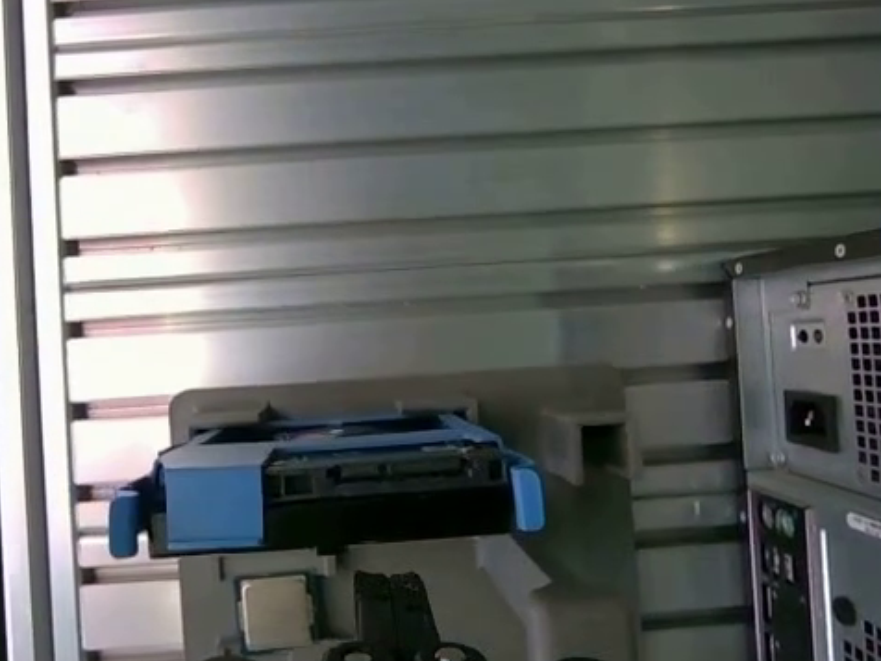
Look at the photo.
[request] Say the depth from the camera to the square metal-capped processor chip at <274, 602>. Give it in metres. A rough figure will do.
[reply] 0.33 m
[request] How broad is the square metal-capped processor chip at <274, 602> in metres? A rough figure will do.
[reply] 0.03 m
